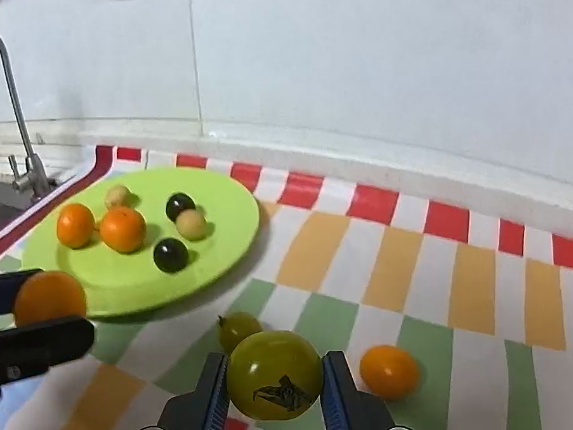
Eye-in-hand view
Nudge the tap located at (34, 178) a little leftward in the picture: are the green fruit located at (274, 370) and the tap located at (34, 178) then closer together or further apart? -> Further apart.
If I put my fingers on the right side of the green fruit located at (274, 370), from the camera's view, are they between the green fruit located at (274, 370) and the orange located at (48, 296)? -> No.
If one arm comes in from the left edge of the photo and another from the right, which arm is nearer to the orange located at (48, 296), left or right? -> Left.
If the orange located at (48, 296) and the tap located at (34, 178) swapped places, would the orange located at (48, 296) end up closer to the camera than it is now? -> No.
Suppose a cable pulls the orange located at (48, 296) and the tap located at (34, 178) toward the lens at the same speed. Does the orange located at (48, 296) arrive first? -> Yes.
